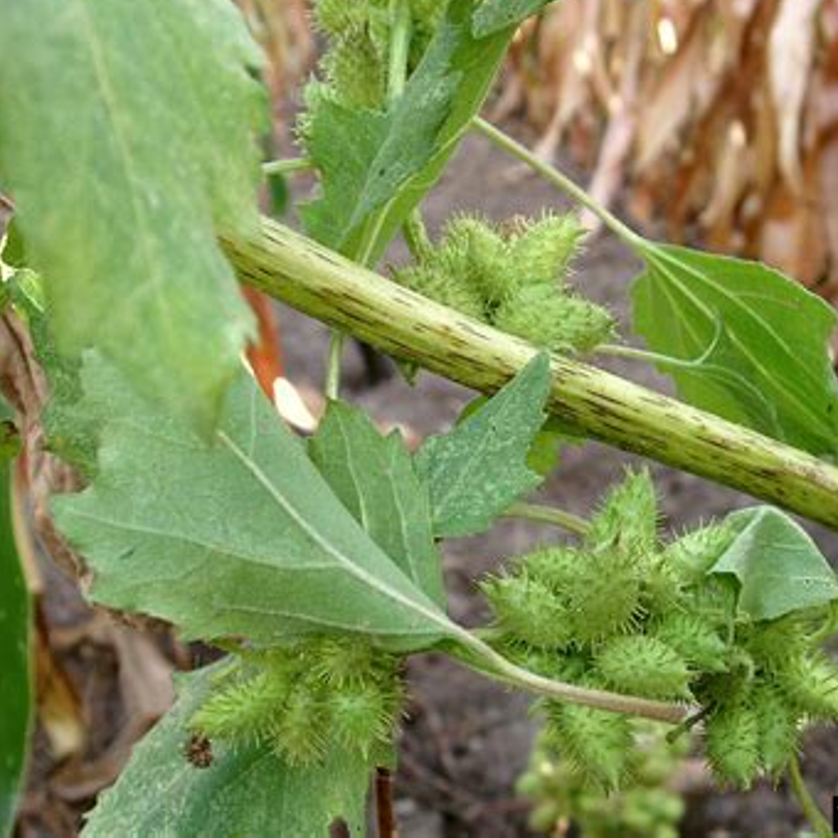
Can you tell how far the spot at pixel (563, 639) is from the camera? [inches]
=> 19.9 inches.
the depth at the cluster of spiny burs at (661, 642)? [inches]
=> 19.8 inches.
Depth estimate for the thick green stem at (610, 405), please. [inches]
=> 20.4 inches.
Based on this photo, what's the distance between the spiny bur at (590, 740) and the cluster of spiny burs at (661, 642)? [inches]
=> 1.0 inches.
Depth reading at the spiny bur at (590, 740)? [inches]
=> 19.5 inches.
